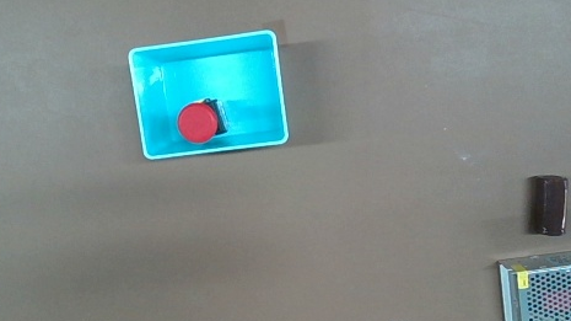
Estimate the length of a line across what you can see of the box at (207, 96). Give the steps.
Real span ~ 15.6 cm
Edge pixels: (137, 106), (281, 86)
Apparent span = sqrt((281 - 137)**2 + (106 - 86)**2) = 145 px
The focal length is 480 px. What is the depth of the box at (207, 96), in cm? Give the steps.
Depth = focal length * real span / apparent span = 480 * 15.6 / 145 = 51.6 cm
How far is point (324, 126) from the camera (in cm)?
53.0
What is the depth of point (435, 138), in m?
0.524
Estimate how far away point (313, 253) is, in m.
0.548
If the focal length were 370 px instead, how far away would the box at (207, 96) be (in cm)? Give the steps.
Depth = focal length * real span / apparent span = 370 * 15.6 / 145 = 39.8 cm
